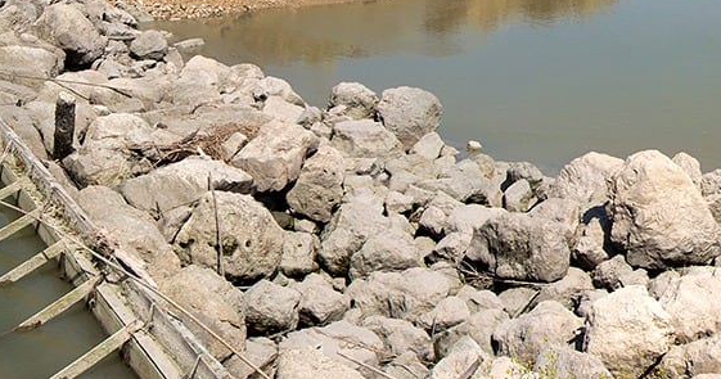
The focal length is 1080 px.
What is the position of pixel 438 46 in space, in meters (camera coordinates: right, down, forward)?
(1.41, -2.54, 19.20)

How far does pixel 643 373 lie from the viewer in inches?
234

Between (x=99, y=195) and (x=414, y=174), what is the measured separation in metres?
2.94

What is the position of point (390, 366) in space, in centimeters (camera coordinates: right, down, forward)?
(19, 108, 669)

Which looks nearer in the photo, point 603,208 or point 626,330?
point 626,330

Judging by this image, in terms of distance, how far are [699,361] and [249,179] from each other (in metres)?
4.98

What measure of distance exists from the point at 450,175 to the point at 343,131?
58.7 inches

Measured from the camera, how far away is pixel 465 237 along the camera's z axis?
27.5 feet

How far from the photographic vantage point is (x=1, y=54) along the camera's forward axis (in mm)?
15053

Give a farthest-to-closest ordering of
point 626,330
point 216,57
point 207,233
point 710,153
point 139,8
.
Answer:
point 139,8 → point 216,57 → point 710,153 → point 207,233 → point 626,330

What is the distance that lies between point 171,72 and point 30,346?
801 cm

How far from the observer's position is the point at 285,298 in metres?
7.63

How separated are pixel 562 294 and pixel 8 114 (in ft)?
23.1

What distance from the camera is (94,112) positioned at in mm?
12032

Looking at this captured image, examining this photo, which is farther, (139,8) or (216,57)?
(139,8)

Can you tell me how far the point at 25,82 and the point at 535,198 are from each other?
7.71 m

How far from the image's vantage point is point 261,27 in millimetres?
21768

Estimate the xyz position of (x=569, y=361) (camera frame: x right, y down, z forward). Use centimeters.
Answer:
(111, 91, 568)

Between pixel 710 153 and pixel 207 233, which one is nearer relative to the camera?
pixel 207 233

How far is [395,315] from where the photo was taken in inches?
299

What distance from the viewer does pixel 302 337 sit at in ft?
23.2

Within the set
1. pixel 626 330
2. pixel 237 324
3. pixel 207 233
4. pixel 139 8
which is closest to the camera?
pixel 626 330

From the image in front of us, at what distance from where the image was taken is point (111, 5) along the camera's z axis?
72.2 ft
